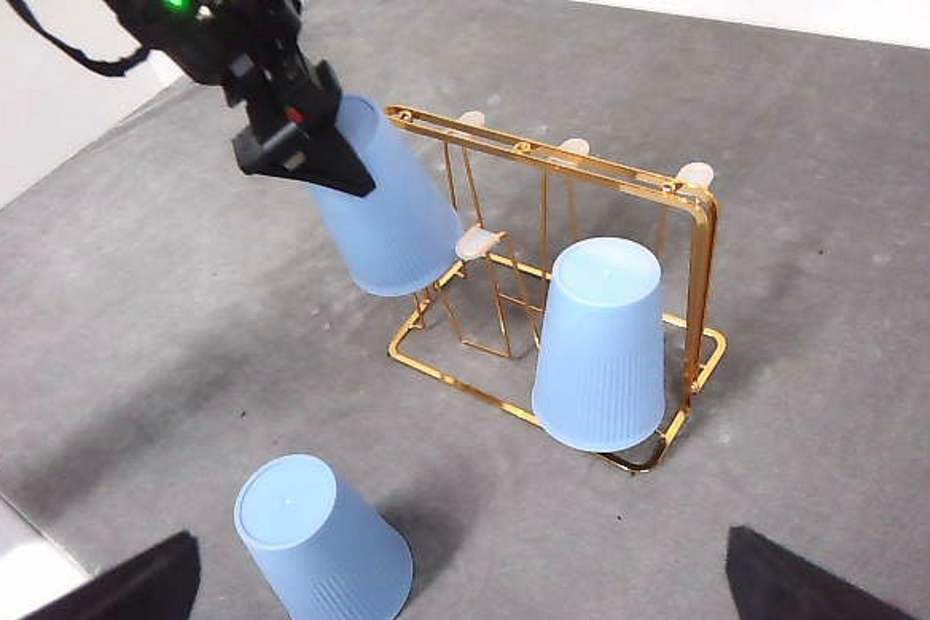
Would you say the outer cup at pixel (333, 561) is less than 15 cm from the gripper's fingertips?
[A] Yes
[B] No
Answer: [B] No
